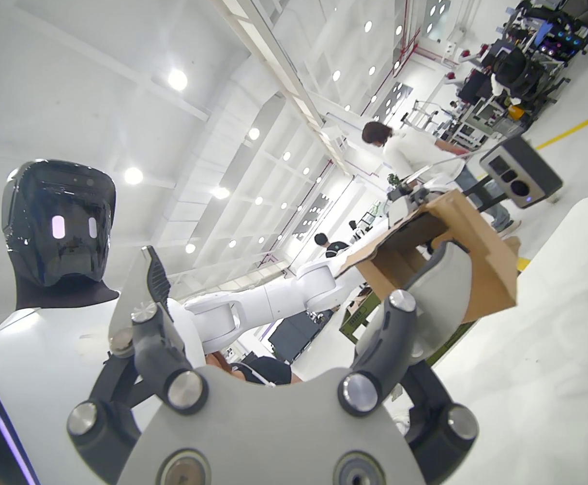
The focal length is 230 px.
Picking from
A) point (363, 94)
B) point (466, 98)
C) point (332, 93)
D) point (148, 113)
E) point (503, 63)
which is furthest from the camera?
point (363, 94)

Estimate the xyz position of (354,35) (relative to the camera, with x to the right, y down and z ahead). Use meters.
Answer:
(1.282, -4.365, 4.452)

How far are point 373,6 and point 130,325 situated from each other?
6.726 m

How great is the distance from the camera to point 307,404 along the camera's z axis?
0.058 metres

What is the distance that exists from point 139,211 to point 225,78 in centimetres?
278.5

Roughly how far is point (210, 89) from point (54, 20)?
6.956 feet

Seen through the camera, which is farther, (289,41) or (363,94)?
(363,94)

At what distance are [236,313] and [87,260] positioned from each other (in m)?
0.309

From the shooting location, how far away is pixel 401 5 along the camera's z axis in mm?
4644

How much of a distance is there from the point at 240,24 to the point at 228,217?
3521 mm

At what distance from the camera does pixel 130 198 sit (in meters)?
3.692

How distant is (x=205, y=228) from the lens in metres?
5.050

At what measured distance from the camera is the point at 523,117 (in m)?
2.331

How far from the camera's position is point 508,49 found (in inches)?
81.22

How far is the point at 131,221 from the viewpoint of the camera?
3923mm

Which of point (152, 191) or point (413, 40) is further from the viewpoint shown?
point (413, 40)

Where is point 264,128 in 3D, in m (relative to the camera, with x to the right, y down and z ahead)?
(-0.624, -2.382, 4.630)

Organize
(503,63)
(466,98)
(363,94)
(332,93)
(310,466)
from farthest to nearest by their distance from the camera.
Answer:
1. (363,94)
2. (332,93)
3. (466,98)
4. (503,63)
5. (310,466)

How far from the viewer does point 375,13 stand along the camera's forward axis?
4.442 meters

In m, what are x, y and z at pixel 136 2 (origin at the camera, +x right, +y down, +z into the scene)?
(-1.900, -2.891, 2.291)

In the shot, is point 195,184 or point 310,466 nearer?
point 310,466

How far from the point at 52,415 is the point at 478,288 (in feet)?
1.305

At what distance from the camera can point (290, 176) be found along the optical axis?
19.844 ft
